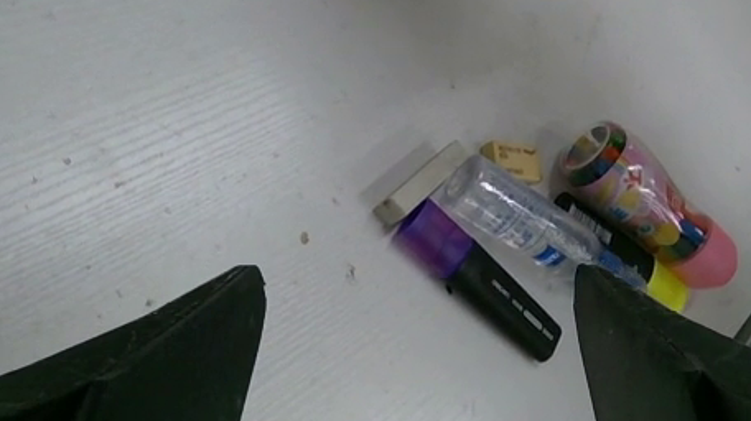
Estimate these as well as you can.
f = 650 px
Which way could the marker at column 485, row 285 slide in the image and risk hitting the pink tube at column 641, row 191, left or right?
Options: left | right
right
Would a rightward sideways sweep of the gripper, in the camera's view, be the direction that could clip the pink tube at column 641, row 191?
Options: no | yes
yes
